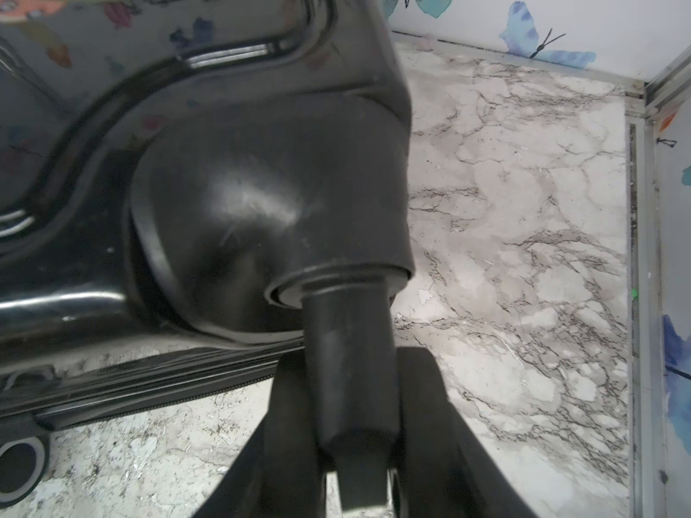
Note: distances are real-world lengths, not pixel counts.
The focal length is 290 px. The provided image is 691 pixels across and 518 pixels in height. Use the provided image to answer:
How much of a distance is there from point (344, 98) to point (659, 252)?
0.472 m

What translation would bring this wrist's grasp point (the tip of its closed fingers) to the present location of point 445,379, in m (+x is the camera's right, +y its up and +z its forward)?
(0.097, -0.062, 0.192)

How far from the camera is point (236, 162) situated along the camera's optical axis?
62mm

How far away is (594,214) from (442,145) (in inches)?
7.39

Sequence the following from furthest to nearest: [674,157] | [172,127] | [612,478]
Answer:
[674,157]
[612,478]
[172,127]

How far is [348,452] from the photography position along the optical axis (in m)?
0.061

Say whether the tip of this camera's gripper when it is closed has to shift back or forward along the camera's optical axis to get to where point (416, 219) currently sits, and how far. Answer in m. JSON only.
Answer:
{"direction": "forward", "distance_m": 0.235}

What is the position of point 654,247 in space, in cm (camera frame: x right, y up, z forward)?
(37.3, 1.3, 33.8)

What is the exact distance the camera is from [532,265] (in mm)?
312

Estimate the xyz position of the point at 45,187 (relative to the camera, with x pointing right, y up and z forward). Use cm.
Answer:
(-6.5, 1.4, 6.5)

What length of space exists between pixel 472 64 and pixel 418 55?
0.073m

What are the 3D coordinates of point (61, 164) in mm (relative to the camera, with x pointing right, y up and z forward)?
(-63, 19, 66)

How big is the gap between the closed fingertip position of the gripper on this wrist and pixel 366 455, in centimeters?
3.6

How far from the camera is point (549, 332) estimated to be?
295 millimetres

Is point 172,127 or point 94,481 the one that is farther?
point 94,481

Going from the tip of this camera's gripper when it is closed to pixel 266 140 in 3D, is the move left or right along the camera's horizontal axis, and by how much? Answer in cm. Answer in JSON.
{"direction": "left", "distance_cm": 2.0}

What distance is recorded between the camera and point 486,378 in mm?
286

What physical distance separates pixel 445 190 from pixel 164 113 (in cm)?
31.8

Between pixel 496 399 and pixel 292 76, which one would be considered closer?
pixel 292 76

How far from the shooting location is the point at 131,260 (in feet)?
0.203

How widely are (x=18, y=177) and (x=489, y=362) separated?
0.332 metres

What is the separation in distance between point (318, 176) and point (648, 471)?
0.426 m

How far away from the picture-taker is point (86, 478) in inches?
10.84

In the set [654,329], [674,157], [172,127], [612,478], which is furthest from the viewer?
[674,157]

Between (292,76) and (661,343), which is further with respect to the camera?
(661,343)

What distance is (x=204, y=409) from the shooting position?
0.287 meters

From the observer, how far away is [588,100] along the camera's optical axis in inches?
14.24
